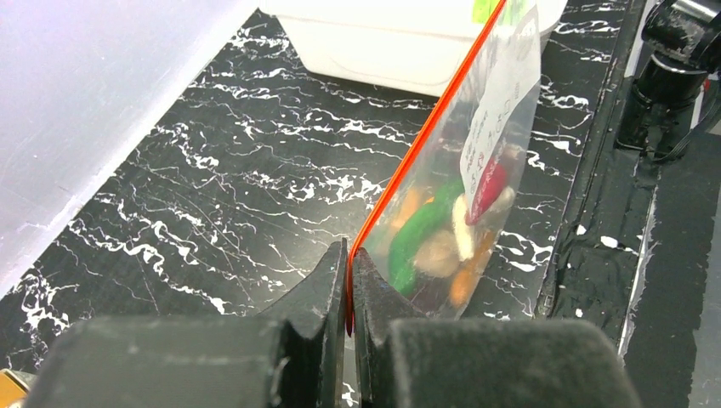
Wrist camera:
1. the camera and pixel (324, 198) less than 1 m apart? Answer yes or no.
yes
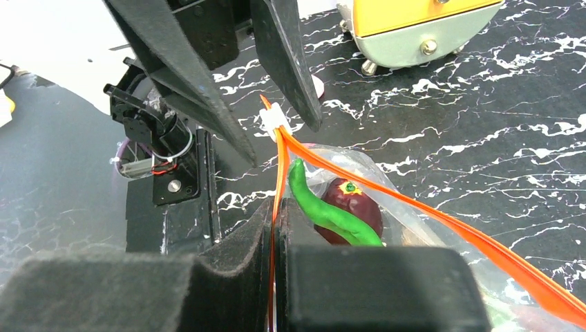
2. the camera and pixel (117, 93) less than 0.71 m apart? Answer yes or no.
yes
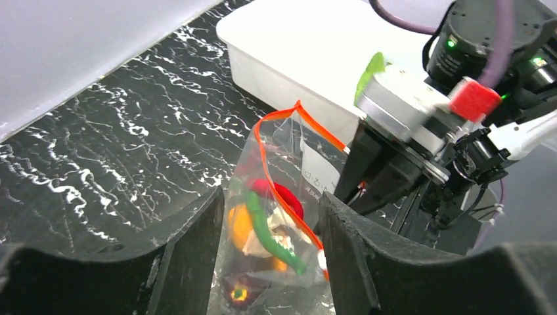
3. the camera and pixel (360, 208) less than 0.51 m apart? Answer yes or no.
yes
